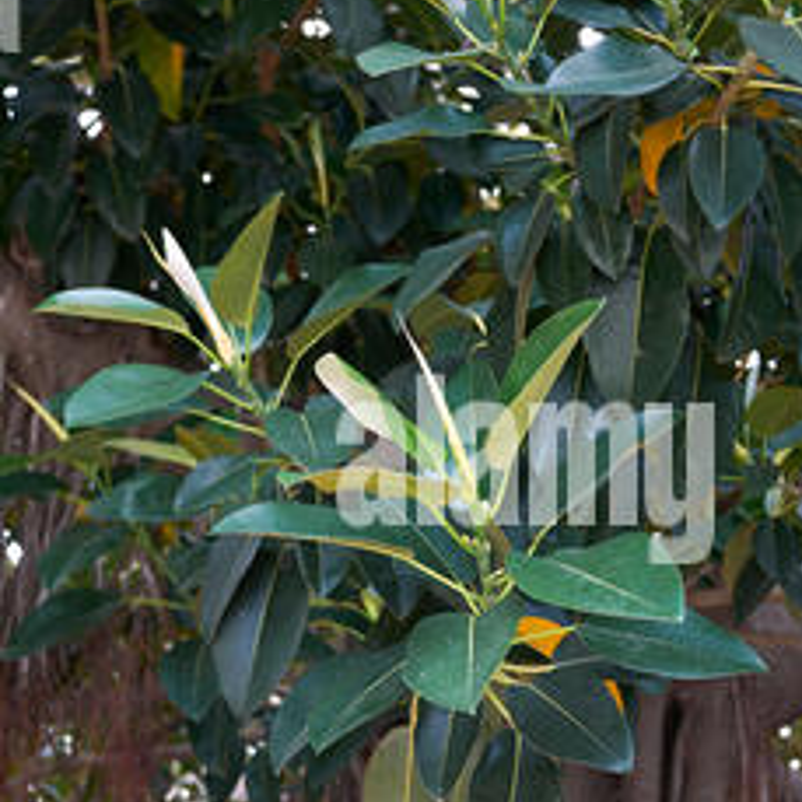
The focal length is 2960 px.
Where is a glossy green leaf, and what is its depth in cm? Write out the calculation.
Pixel: (351, 534)
Edge pixels: (225, 516), (467, 558)
Span in the image = sqrt((467 - 225)**2 + (558 - 516)**2) = 246 px
True span ~ 18.0 cm
Depth = focal length * true span / span in the image = 2960 * 18.0 / 246 = 216.6 cm
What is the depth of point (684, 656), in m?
2.160
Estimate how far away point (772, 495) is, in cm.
301.1
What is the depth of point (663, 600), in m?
2.014
